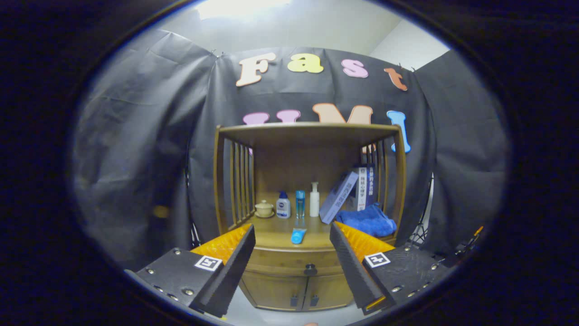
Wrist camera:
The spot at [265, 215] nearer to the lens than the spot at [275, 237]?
Nope
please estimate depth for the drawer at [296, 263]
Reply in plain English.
Close to 34.7 cm.
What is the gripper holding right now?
The gripper isn't holding anything; its jaws are apart and empty.
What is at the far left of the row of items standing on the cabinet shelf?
It is a small, cream-coloured lidded pot.
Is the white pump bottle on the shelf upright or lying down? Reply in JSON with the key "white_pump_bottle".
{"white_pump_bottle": "upright"}
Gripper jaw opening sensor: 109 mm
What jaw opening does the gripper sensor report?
109 mm
